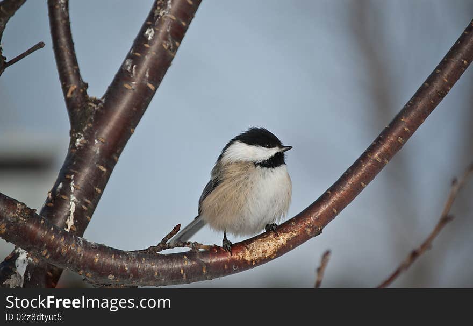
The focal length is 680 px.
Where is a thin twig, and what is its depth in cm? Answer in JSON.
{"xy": [173, 245], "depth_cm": 41.2}
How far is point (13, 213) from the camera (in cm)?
37.2
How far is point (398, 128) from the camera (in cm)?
46.2
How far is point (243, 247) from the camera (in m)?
0.45
